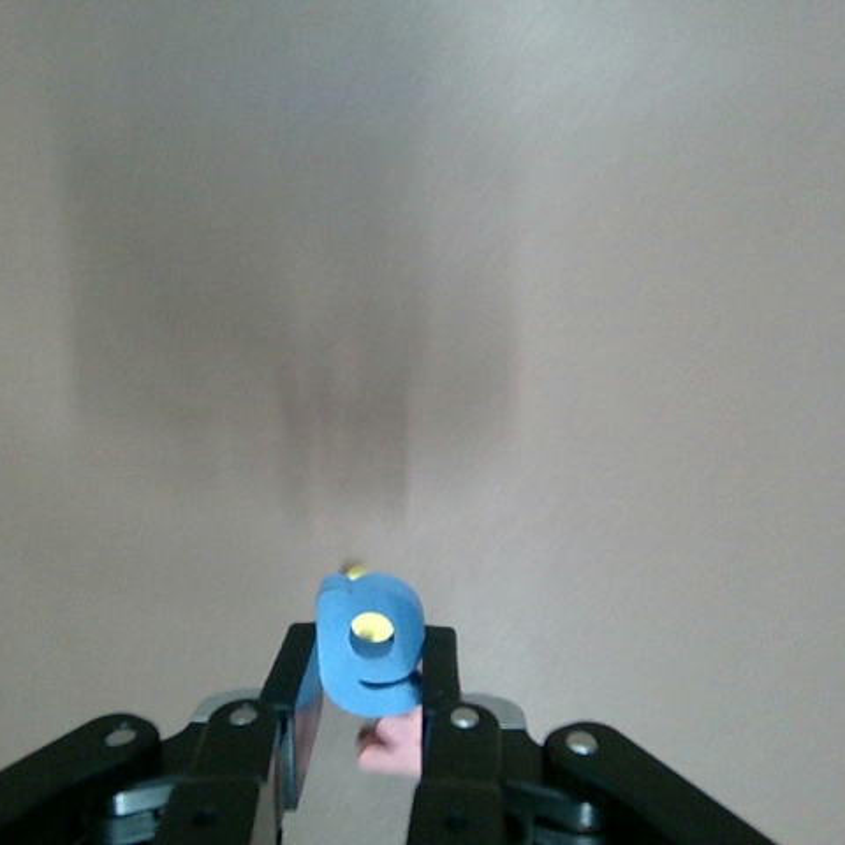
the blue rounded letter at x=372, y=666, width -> Roughly 23 millimetres.
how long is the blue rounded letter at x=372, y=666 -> Roughly 33 millimetres.
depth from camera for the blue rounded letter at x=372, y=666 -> Roughly 149 millimetres.
